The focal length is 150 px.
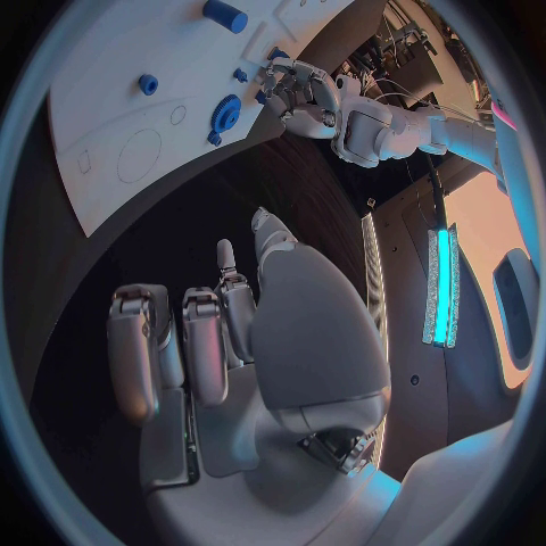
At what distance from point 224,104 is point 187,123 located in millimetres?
66

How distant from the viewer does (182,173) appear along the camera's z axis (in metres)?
0.257

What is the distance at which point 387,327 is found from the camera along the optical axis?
1177 mm

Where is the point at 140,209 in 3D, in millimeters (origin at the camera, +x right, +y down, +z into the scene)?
(-225, -88, 204)

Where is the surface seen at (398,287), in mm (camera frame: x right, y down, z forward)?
(1387, 125, 1292)

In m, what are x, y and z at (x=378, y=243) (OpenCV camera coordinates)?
(1.602, -0.336, 1.903)

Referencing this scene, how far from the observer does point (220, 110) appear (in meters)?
0.181

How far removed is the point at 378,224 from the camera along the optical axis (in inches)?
83.90

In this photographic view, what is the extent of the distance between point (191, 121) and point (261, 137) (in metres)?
0.384

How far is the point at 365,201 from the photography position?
2.430m

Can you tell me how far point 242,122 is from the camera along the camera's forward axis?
28.0 centimetres

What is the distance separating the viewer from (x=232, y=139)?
12.08 inches

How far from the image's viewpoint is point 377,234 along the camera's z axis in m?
2.019

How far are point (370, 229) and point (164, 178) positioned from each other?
2.785 metres

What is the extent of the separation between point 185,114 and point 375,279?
203.2cm

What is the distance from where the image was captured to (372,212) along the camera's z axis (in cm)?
244.8
